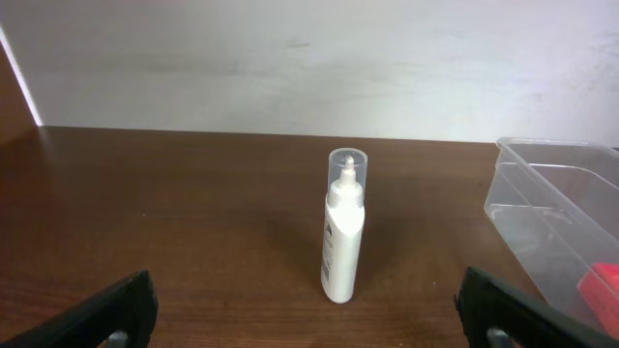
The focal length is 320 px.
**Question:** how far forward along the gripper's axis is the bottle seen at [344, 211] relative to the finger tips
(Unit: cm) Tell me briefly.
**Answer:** 13.7 cm from the fingertips.

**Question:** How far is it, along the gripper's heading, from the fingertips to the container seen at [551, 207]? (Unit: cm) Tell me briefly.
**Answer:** It's 17.7 cm.

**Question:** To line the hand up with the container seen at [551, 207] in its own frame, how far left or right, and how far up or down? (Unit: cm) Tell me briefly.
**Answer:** It's 22.5 cm to the right and 8.2 cm down.

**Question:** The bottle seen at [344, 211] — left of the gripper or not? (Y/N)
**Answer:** N

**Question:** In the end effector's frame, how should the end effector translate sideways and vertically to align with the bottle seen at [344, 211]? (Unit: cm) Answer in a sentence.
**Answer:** It's 2.7 cm to the right and 6.1 cm down in the gripper's frame.

